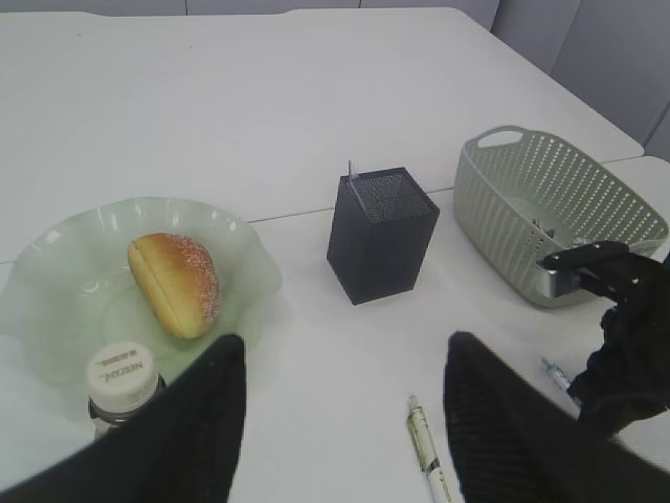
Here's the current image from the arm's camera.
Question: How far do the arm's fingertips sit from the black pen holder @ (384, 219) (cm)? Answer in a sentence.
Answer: The straight-line distance between the gripper tips and the black pen holder @ (384, 219) is 33.1 cm.

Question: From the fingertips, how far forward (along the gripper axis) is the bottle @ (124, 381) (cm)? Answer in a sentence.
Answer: The forward distance from the fingertips along the approach axis to the bottle @ (124, 381) is 10.3 cm.

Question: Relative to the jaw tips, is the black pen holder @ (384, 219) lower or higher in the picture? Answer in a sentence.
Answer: In the picture, the black pen holder @ (384, 219) appears higher than the jaw tips.

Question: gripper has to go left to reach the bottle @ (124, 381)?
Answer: yes

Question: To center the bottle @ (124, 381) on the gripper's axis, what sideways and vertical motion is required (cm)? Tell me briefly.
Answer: It's 10.4 cm left and 8.2 cm down.

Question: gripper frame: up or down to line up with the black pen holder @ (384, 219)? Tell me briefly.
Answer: Move the gripper down.

